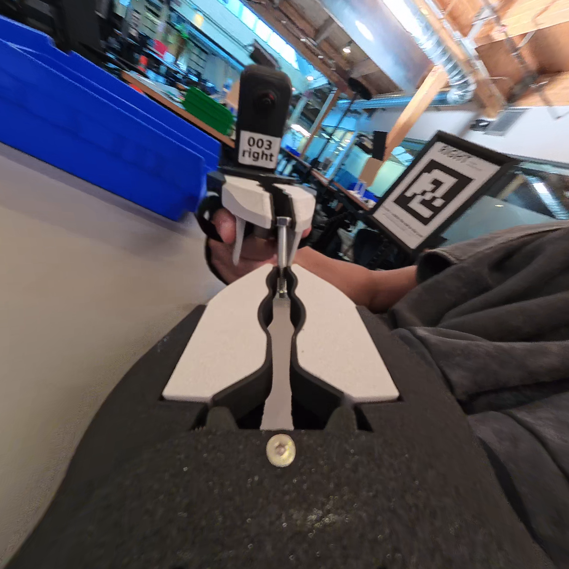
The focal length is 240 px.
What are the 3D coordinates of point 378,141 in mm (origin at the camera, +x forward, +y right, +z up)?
(2190, 866, 1309)

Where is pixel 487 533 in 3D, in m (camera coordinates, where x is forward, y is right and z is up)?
(0.039, 0.033, -0.041)

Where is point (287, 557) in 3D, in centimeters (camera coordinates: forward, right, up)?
(3.7, 0.0, -4.2)

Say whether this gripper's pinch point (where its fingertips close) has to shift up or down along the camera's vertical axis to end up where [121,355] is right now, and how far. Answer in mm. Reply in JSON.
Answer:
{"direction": "down", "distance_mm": 59}

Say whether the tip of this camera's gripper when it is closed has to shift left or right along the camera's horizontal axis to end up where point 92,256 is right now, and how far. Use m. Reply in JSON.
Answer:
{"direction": "left", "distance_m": 0.177}

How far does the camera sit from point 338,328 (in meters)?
0.084

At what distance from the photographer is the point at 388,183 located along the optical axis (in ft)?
16.127

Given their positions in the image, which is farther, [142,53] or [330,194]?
[142,53]

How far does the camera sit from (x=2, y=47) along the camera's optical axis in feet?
0.738

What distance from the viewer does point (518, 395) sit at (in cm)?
22.8

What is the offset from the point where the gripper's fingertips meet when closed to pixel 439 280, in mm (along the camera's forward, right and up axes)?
(224, 240, -3)

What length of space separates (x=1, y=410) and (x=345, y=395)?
0.167 metres

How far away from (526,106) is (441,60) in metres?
1.576

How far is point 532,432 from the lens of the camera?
183 millimetres

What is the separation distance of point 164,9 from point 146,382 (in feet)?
25.575

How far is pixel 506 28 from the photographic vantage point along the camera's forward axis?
2670mm

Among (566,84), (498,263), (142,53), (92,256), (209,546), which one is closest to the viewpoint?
(209,546)

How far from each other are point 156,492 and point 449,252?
0.475m

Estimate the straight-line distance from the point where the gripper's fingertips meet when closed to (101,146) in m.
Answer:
0.299

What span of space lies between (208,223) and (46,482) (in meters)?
0.167

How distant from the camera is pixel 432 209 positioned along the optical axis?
0.676 m

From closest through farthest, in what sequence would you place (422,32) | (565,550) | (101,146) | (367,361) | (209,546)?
(209,546), (367,361), (565,550), (101,146), (422,32)

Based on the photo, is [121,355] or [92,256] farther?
[92,256]

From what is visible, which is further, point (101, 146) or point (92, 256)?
point (101, 146)

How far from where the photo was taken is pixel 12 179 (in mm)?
241

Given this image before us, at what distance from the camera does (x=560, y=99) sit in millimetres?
3065

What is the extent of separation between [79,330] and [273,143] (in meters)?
0.227
